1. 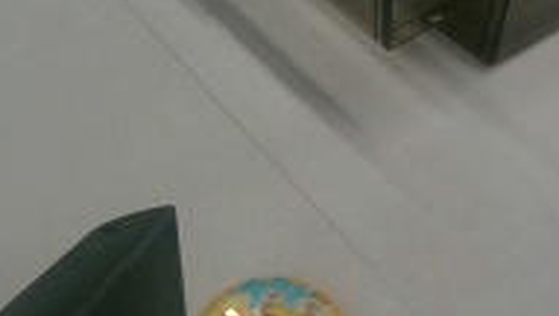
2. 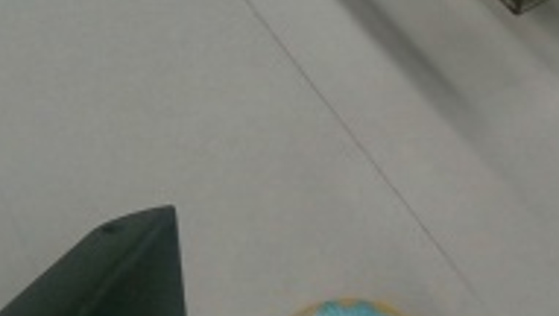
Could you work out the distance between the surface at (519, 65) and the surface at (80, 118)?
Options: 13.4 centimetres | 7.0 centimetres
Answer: 13.4 centimetres
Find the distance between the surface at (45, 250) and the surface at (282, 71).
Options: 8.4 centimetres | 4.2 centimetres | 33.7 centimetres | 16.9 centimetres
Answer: 8.4 centimetres
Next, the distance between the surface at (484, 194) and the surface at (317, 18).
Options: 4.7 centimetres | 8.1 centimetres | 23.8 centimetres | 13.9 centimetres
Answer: 8.1 centimetres
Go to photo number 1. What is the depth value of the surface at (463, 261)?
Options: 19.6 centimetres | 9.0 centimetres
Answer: 19.6 centimetres
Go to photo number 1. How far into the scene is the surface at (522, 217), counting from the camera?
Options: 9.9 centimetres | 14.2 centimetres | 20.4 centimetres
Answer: 20.4 centimetres
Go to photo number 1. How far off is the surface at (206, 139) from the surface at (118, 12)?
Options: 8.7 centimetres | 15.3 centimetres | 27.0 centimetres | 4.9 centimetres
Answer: 8.7 centimetres
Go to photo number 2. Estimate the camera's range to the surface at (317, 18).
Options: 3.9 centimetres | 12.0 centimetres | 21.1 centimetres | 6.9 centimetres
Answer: 21.1 centimetres
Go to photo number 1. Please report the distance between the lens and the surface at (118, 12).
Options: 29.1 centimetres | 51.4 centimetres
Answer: 29.1 centimetres
